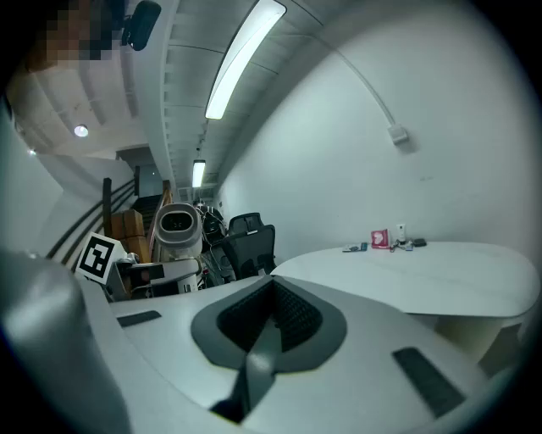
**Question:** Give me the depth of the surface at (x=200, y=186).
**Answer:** 2.971 m.

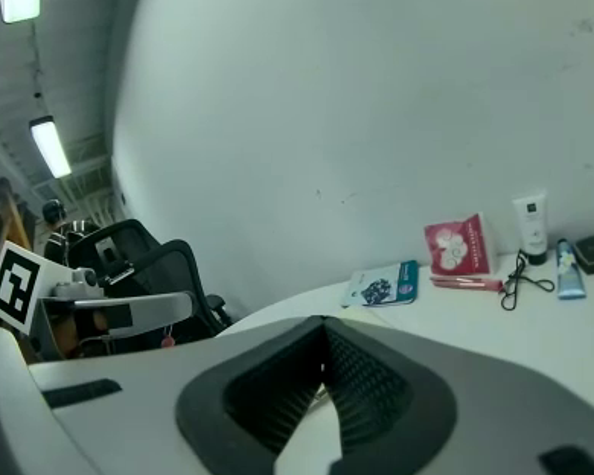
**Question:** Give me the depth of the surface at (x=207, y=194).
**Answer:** 0.902 m.

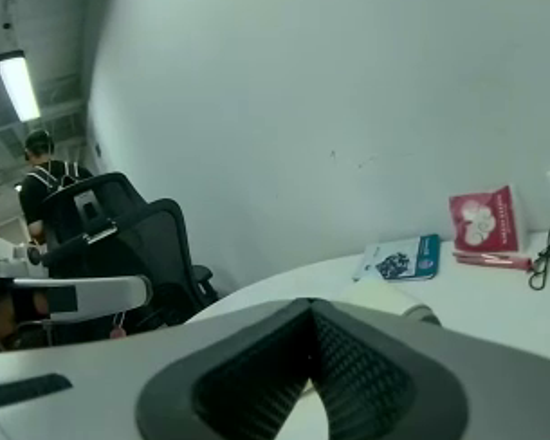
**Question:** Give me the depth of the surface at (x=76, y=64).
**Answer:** 2.245 m.

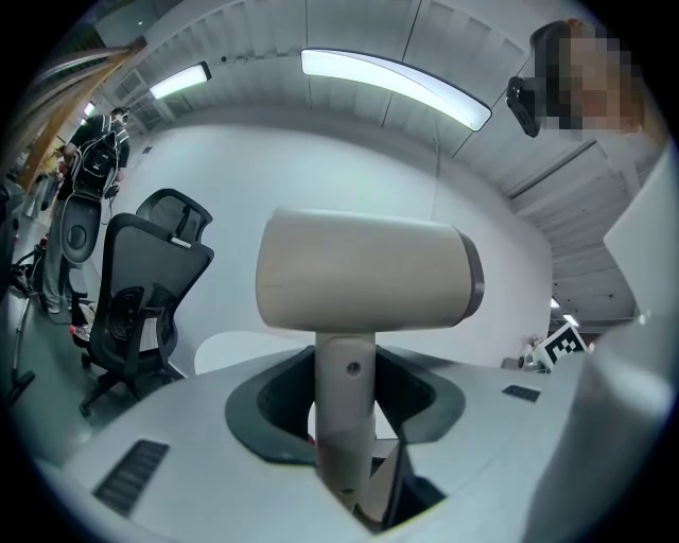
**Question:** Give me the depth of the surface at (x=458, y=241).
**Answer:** 0.082 m.

